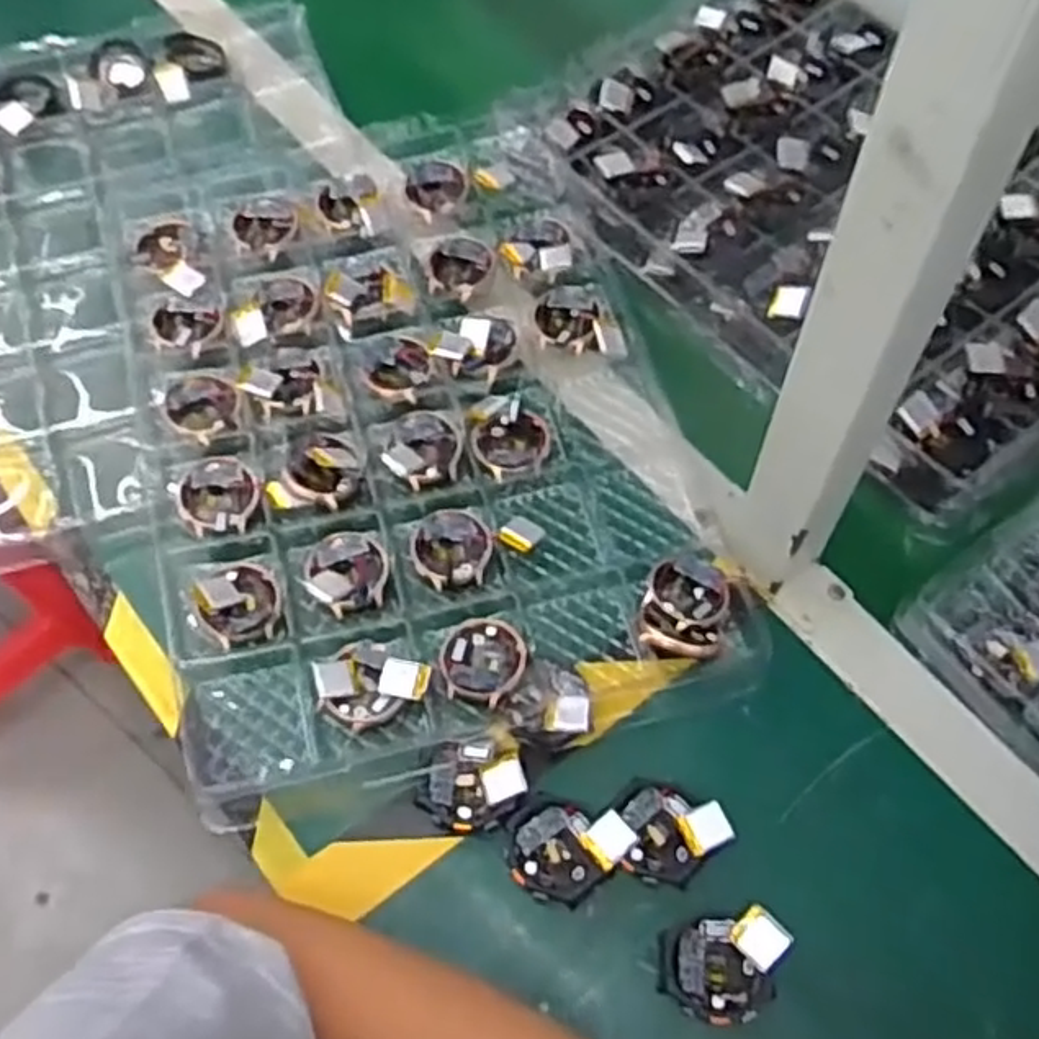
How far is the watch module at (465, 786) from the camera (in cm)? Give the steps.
Edge pixels: (418, 786), (528, 786)
Real size ≈ 5.6 cm
Size in pixels = 528 - 418 = 110 px
Focal length ≈ 970 px
Distance from the camera = focal length * real size / size in pixels = 970 * 5.6 / 110 = 49.4 cm
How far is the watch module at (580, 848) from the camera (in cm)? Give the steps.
Edge pixels: (525, 891), (613, 810)
Real size ≈ 5.9 cm
Size in pixels = sqrt((613 - 525)^2 + (891 - 810)^2) = 120 px
Distance from the camera = focal length * real size / size in pixels = 970 * 5.9 / 120 = 47.7 cm
